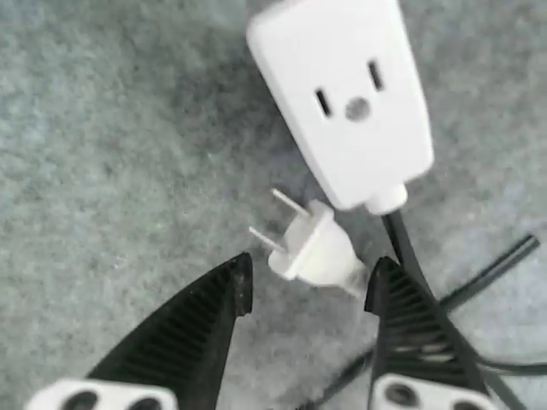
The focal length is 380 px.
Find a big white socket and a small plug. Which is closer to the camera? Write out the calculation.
Big white socket: at (342, 95), depth ≈ 8.2 cm
Small plug: at (312, 248), depth ≈ 10.8 cm
Compare the depths: 8.2 < 10.8
Closer to the camera: big white socket
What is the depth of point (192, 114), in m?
0.105
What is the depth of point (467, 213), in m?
0.119
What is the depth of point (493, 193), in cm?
11.6
